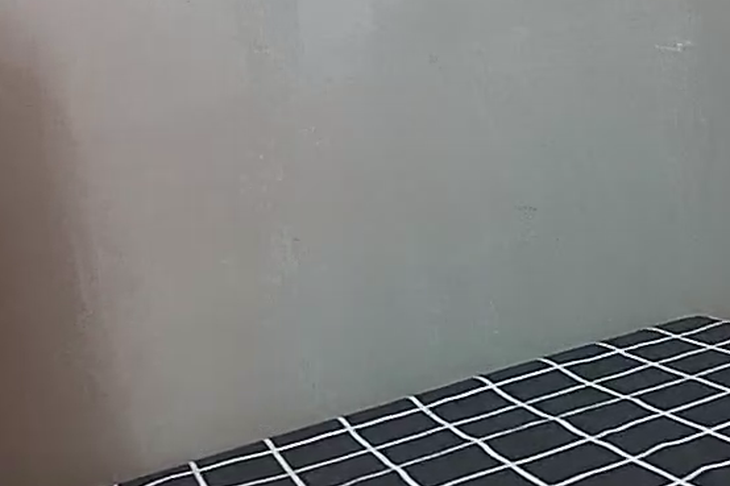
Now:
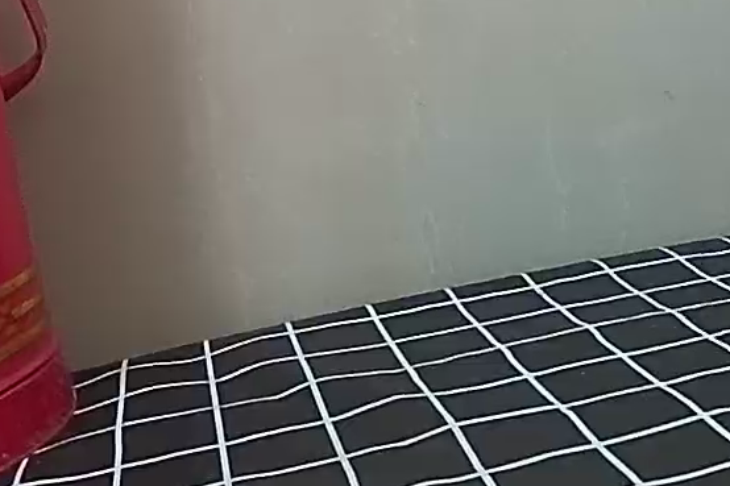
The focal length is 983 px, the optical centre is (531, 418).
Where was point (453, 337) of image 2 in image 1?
[350, 463]
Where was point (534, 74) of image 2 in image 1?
[405, 203]
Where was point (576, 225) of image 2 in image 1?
[447, 345]
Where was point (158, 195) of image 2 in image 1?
[59, 346]
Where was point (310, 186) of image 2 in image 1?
[201, 328]
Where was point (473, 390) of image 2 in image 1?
out of view
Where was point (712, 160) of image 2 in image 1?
[581, 269]
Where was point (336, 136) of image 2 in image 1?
[223, 278]
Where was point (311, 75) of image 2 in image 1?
[195, 221]
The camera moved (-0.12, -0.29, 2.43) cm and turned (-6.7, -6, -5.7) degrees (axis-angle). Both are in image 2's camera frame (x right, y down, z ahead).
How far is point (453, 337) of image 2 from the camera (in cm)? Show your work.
Same point in image 1: (350, 463)
Lens distortion: small
Corrected for the turn = (350, 463) rotated by (6.7, 6, 5.7) degrees = (457, 335)
Parallax in x = 457 − 453 = 4 px, too small to triangulate
Depth by eye ≈ 49.1 cm
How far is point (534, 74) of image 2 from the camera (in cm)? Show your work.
Same point in image 1: (405, 203)
Lens distortion: too large to triangulate
Depth by eye ≈ 55.9 cm
